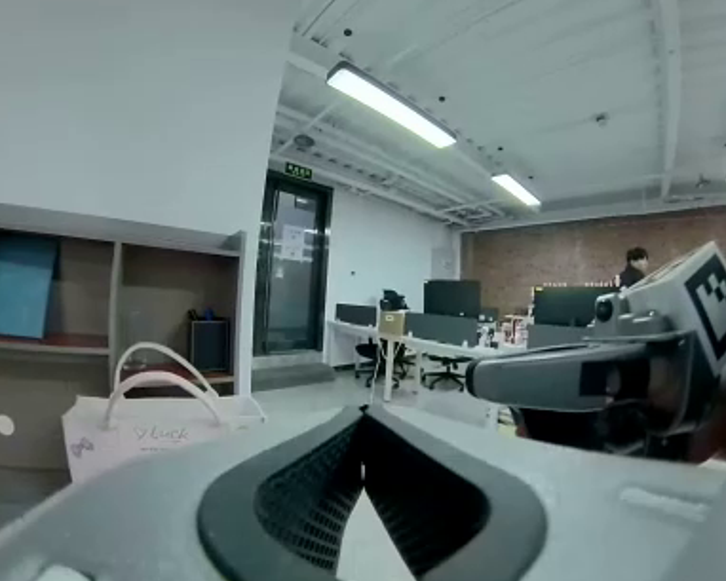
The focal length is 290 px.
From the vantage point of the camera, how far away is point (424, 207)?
4.59 metres

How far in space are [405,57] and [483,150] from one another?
167.7 cm

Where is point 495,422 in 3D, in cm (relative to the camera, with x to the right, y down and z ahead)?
(104.1, 107.0, 208.2)

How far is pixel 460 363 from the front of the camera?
380.4cm

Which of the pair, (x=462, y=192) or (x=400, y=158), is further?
(x=462, y=192)

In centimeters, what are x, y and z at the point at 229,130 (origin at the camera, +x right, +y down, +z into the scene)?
(-37.3, -43.7, 67.9)

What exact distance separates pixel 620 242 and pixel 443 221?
308.6cm

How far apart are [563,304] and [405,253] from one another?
3.13m

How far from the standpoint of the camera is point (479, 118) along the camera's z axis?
2333 mm

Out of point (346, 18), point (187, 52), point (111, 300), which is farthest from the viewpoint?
point (346, 18)

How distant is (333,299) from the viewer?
4.00m

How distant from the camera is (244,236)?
607mm

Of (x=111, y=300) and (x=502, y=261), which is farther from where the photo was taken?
(x=502, y=261)

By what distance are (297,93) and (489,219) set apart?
13.880ft

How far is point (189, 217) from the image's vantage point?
634mm

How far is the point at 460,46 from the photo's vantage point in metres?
1.50

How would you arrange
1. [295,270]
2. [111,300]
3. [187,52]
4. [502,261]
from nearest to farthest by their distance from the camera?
[111,300], [187,52], [295,270], [502,261]

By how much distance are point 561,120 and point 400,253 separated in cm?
304.4

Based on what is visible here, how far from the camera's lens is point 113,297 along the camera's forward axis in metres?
0.44

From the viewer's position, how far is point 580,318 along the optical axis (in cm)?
170.3

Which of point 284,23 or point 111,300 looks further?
point 284,23

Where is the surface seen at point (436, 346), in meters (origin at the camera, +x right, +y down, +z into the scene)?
(0.648, 0.505, 2.499)

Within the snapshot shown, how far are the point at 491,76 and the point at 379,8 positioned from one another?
3.364ft
